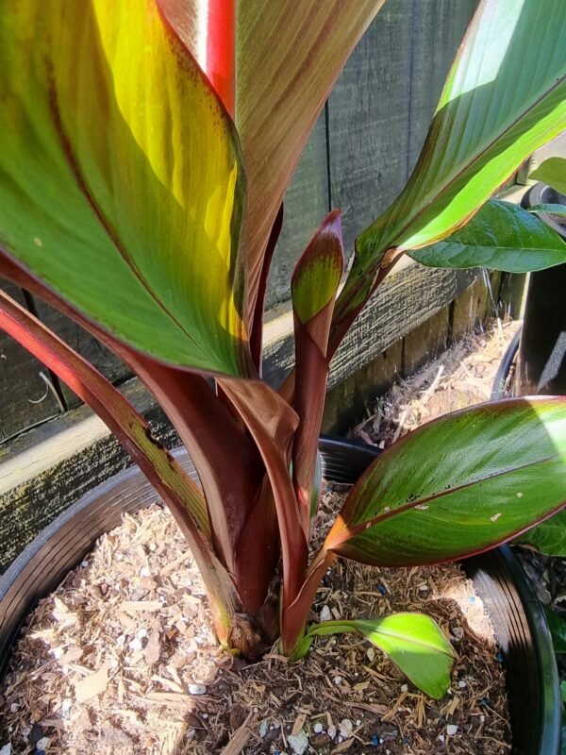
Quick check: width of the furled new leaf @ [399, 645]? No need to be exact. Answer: about 3 cm
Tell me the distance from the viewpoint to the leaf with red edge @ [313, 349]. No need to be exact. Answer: about 42 cm
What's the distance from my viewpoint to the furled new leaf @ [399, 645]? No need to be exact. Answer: about 50 cm
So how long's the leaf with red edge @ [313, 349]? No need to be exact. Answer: about 18 cm
